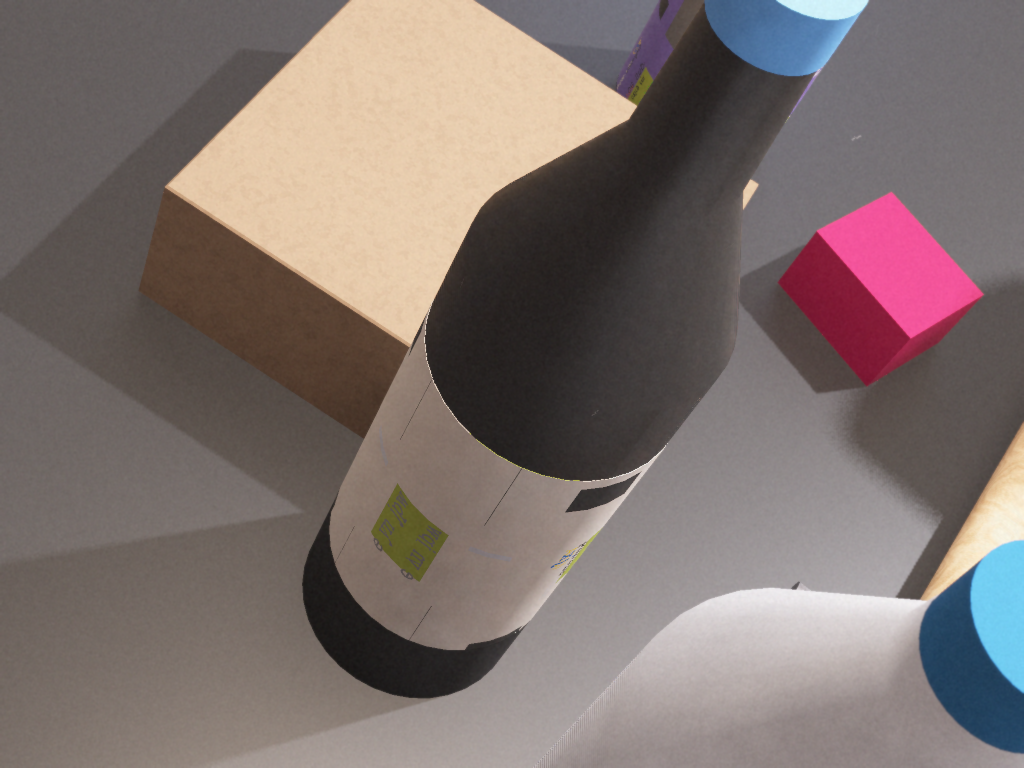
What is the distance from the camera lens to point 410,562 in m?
0.50

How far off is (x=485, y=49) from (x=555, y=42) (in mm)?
114

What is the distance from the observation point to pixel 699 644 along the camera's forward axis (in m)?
0.32

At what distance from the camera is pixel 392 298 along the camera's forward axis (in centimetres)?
57.5

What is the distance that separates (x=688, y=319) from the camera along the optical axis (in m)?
0.41

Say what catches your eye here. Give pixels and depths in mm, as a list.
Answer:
- block (878, 288): 690 mm

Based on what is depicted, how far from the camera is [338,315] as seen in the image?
22.56 inches

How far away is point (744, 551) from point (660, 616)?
0.05 metres

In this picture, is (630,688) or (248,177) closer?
(630,688)

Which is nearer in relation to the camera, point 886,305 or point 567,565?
point 567,565

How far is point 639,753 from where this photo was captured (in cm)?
31.1

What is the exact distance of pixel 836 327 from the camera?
71.0cm

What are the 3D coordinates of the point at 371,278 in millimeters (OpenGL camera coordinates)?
(-48, 36, -576)

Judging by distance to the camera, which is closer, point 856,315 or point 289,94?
point 289,94

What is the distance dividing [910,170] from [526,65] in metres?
0.23

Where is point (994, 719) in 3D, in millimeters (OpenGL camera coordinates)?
(75, -52, -262)

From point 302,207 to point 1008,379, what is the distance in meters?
0.33

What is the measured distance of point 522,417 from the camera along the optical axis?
1.413ft
